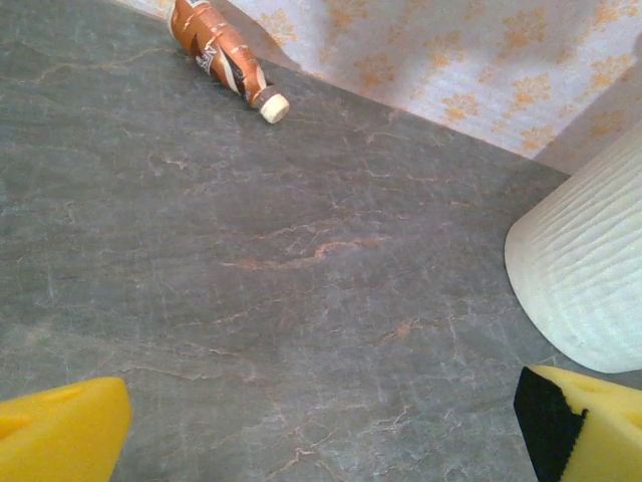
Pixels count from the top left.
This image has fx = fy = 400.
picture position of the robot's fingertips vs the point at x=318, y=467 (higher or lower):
higher
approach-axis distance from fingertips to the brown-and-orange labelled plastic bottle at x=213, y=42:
0.412m
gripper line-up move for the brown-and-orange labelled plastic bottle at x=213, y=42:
0.121m to the left, then 0.081m up
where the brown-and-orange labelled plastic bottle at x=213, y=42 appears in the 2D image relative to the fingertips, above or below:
above
